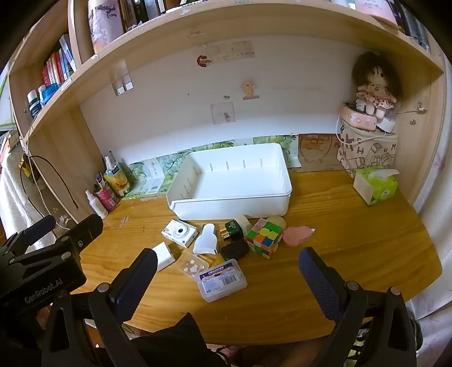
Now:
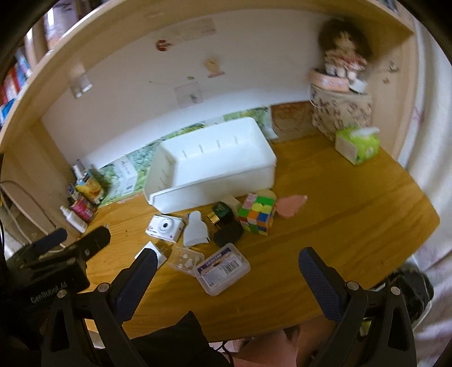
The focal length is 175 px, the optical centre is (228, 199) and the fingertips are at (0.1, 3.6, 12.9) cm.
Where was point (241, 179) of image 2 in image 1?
[256, 202]
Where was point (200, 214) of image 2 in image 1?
[214, 227]
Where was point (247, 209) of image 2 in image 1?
[255, 232]
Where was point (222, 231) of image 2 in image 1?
[229, 247]
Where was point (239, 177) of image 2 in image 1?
[255, 201]
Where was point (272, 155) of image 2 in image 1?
[289, 185]
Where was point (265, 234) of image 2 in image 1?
[267, 257]
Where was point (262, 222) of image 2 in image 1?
[266, 246]
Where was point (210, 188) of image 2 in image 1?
[227, 205]
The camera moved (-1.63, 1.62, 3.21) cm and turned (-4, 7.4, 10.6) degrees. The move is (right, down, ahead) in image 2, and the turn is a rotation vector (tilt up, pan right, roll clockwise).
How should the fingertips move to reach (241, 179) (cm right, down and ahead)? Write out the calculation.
Match in image 1: (256, 202)
Lens distortion: small
Without the rotation = (256, 202) rotated by (4, -7.4, -10.6) degrees = (232, 187)
Parallax in x = 232 - 241 = -9 px, too small to triangulate
Depth by eye: about 35.4 cm
Right of the camera = (x - centre x) * depth / focal length = (241 - 228) * 35.4 / 175 = 2.6 cm
Down from the camera = (y - centre y) * depth / focal length = (179 - 199) * 35.4 / 175 = -4.0 cm
Offset = (right, down, depth) - fingertips = (2.6, -4.0, 35.4) - (0.1, 3.6, 12.9) = (2.5, -7.6, 22.5) cm
Is that point where the fingertips would close? no
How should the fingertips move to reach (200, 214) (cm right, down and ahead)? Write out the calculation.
Match in image 1: (214, 227)
Lens distortion: small
Without the rotation = (214, 227) rotated by (4, -7.4, -10.6) degrees = (196, 219)
Parallax in y = 219 - 214 = 5 px, too small to triangulate
Depth by eye: about 38.3 cm
Right of the camera = (x - centre x) * depth / focal length = (200 - 228) * 38.3 / 175 = -6.1 cm
Down from the camera = (y - centre y) * depth / focal length = (214 - 199) * 38.3 / 175 = 3.3 cm
Offset = (right, down, depth) - fingertips = (-6.1, 3.3, 38.3) - (0.1, 3.6, 12.9) = (-6.2, -0.3, 25.4) cm
Is that point where the fingertips would close? no
